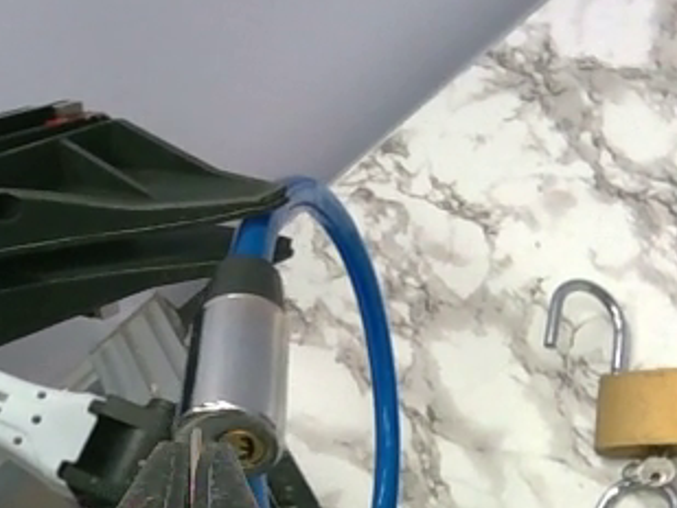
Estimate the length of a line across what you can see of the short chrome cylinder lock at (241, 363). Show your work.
Real span ≈ 2.2 cm
Opposite edges: (190, 355), (285, 371)
Span in pixels = √((285 - 190)² + (371 - 355)²) = 96 px
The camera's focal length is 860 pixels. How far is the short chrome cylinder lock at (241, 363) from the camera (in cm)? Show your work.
Depth = focal length × real span / span in pixels = 860 × 2.2 / 96 = 19.7 cm
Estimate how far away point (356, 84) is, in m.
0.806
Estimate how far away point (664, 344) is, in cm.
52.7
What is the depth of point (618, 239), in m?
0.586
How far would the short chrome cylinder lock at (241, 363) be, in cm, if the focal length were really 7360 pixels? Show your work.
Depth = focal length × real span / span in pixels = 7360 × 2.2 / 96 = 168.7 cm
